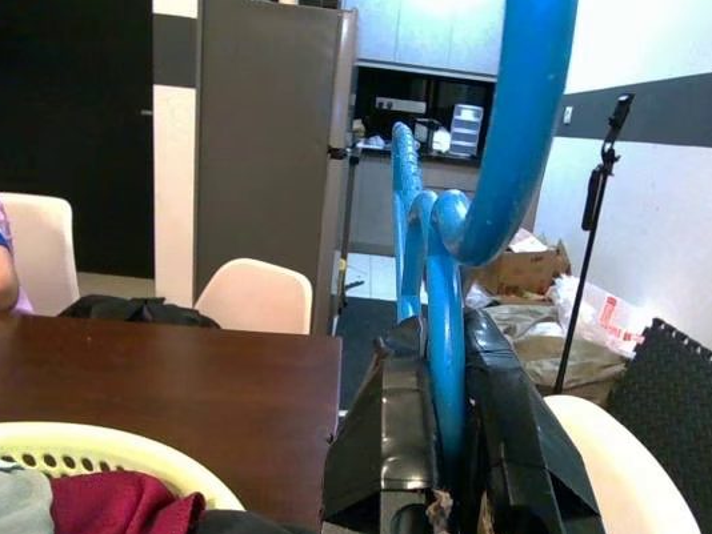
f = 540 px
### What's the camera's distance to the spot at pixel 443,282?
Estimated at 8.8 cm.

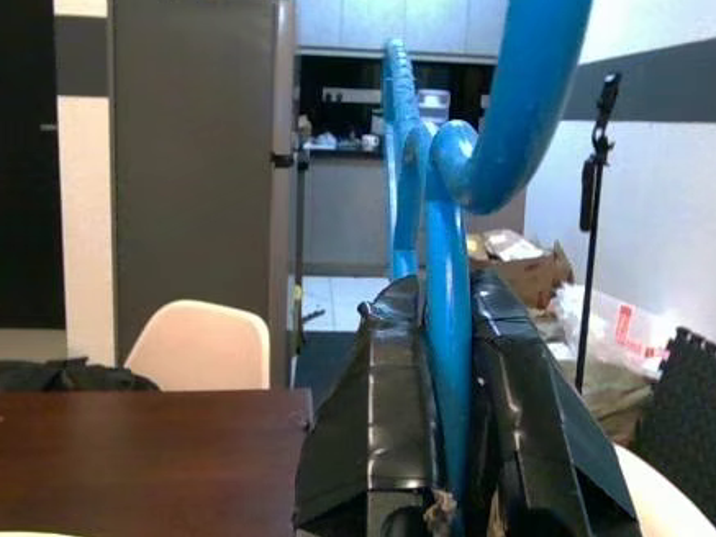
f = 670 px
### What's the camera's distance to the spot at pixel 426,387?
Estimated at 7.5 cm.

